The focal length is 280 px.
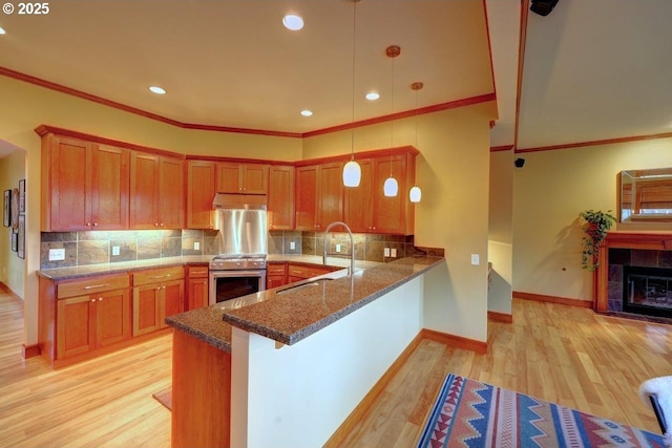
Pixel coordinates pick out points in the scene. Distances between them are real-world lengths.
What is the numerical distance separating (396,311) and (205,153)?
3.73 meters

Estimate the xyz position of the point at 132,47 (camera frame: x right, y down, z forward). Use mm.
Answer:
(-1793, -1557, 2438)

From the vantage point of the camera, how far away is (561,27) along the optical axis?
201 cm

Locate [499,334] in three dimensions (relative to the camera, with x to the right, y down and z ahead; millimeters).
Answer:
(2271, 1534, 3842)

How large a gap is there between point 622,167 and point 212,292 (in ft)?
22.7

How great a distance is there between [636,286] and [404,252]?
166 inches

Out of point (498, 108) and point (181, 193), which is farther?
point (181, 193)

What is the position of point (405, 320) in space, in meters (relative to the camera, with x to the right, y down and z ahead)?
(0.77, 1.07, 3.06)

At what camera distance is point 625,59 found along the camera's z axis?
2373mm

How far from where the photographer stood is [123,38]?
231 centimetres

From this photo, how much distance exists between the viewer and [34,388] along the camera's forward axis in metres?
2.47

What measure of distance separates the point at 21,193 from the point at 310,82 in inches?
153

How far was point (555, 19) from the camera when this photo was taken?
75.7 inches

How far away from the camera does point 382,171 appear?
3641mm

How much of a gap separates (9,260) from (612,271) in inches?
422

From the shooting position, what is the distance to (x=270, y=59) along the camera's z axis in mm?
2590

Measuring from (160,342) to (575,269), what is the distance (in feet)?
22.5

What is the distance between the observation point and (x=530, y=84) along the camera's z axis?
2.83 metres

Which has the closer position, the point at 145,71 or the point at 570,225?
the point at 145,71

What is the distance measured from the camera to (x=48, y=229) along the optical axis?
2918 millimetres

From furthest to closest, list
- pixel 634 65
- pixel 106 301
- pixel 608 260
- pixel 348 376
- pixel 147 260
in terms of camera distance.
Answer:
pixel 608 260 → pixel 147 260 → pixel 106 301 → pixel 634 65 → pixel 348 376

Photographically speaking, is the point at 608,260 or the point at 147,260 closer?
the point at 147,260

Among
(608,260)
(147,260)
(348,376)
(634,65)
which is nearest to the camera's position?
(348,376)
